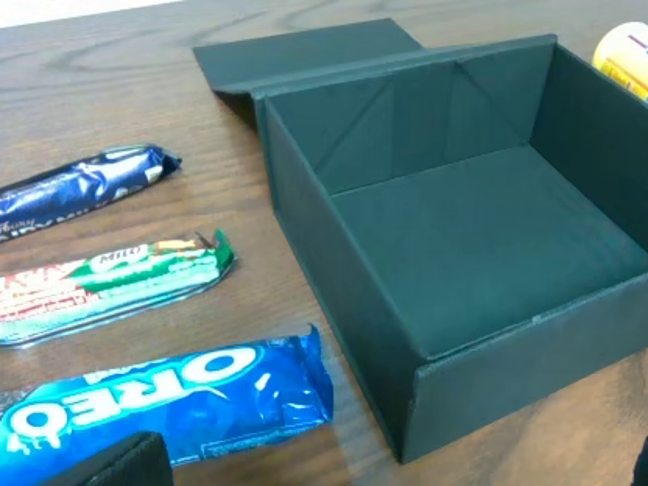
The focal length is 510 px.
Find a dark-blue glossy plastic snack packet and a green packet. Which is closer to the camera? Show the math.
Dark-blue glossy plastic snack packet: at (67, 192), depth ≈ 29.3 cm
Green packet: at (14, 310), depth ≈ 23.3 cm
Comparison: 23.3 < 29.3
Closer: green packet
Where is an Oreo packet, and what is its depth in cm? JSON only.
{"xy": [229, 397], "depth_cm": 19.7}
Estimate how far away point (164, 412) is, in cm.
19.0
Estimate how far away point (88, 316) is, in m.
0.250
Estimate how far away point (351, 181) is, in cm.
32.6
